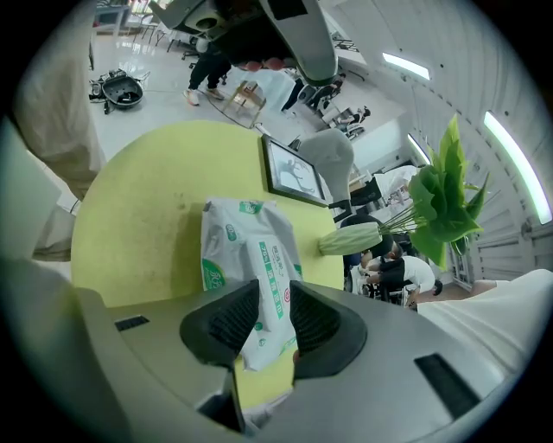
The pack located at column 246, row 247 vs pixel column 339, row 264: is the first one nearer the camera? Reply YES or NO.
YES.
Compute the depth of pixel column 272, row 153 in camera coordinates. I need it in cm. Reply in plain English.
Pixel column 272, row 153 sits 26.9 cm from the camera.
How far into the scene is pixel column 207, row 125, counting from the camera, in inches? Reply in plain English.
Looking through the camera, pixel column 207, row 125 is about 7.7 in away.
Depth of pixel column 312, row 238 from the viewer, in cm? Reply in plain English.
From where the picture was taken, pixel column 312, row 238 is about 28.0 cm away.
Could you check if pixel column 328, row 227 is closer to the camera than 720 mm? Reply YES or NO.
YES.
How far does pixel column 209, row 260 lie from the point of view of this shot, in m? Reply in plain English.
Pixel column 209, row 260 has a depth from the camera of 0.115 m.
